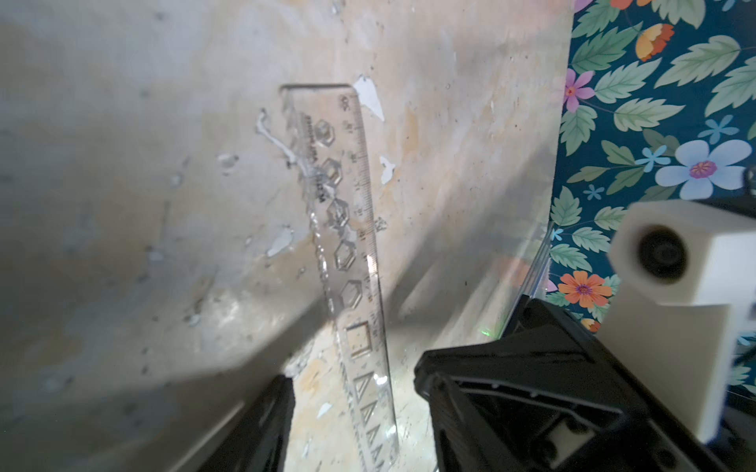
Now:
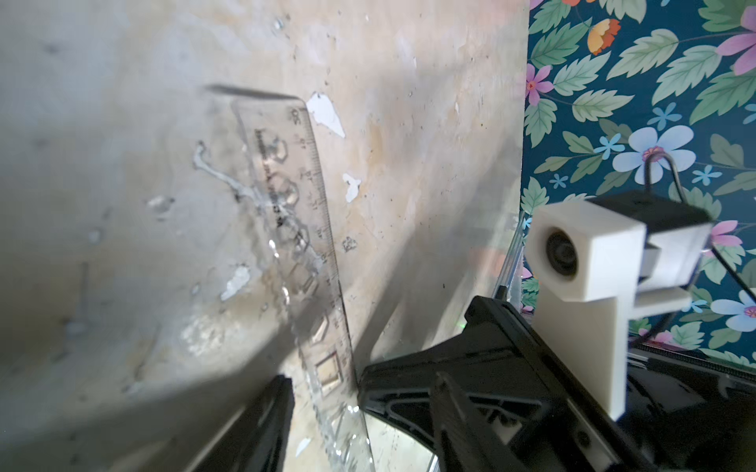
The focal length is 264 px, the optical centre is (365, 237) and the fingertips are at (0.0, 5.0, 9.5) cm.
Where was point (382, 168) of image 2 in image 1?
[416, 155]
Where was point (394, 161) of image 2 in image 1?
[427, 150]
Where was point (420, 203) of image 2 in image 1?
[449, 196]
